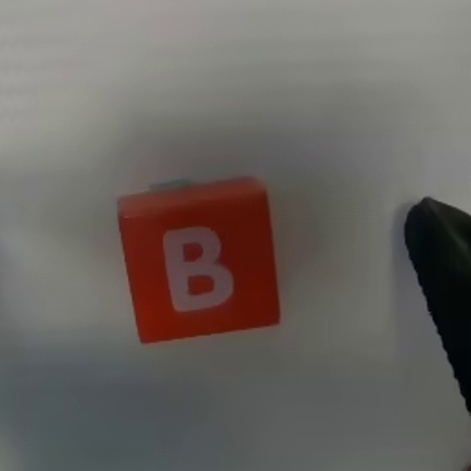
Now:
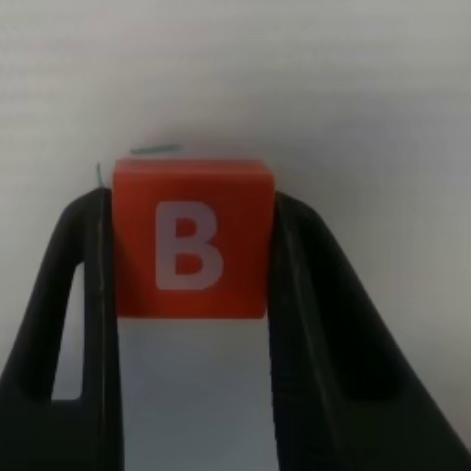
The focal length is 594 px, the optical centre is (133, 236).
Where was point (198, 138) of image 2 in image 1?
[191, 164]
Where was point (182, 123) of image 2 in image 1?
[176, 152]
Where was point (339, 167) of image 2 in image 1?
[315, 186]
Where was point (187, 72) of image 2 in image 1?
[180, 107]
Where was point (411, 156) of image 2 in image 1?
[377, 174]
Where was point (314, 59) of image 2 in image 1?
[289, 93]
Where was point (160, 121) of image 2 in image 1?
[157, 151]
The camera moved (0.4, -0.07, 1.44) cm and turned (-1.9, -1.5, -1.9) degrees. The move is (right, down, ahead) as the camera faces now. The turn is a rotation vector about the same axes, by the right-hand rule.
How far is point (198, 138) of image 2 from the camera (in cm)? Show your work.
Match in image 1: (191, 164)
Lens distortion: small
Corrected for the turn = (191, 164) rotated by (1.9, 1.5, 1.9) degrees = (210, 146)
Shift in x = 210 - 198 = 12 px
Pixels from centre = 210 - 133 = 77 px
Depth = (focal length * move right - pixels from centre * move ahead) / shift = (594 * 0.4 - 77 * 1.44) / 12 = (237.6 - 110.88) / 12 = 126.72 / 12 = 10.6 cm
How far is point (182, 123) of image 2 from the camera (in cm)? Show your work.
Match in image 1: (176, 152)
Lens distortion: small
Corrected for the turn = (176, 152) rotated by (1.9, 1.5, 1.9) degrees = (195, 133)
Shift in x = 195 - 182 = 13 px
Pixels from centre = 195 - 133 = 62 px
Depth = (focal length * move right - pixels from centre * move ahead) / shift = (594 * 0.4 - 62 * 1.44) / 13 = (237.6 - 89.28) / 13 = 148.32 / 13 = 11.4 cm
